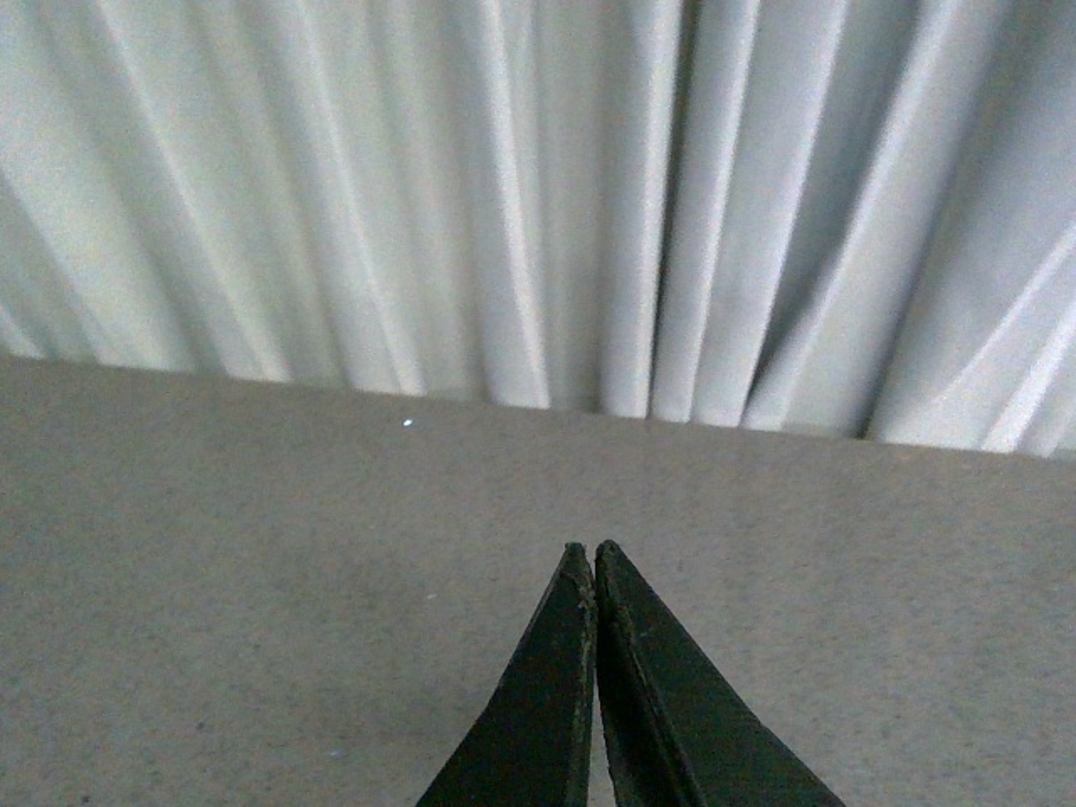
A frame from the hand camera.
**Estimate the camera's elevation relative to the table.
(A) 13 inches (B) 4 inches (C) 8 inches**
A

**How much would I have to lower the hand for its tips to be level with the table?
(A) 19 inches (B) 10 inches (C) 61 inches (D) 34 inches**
B

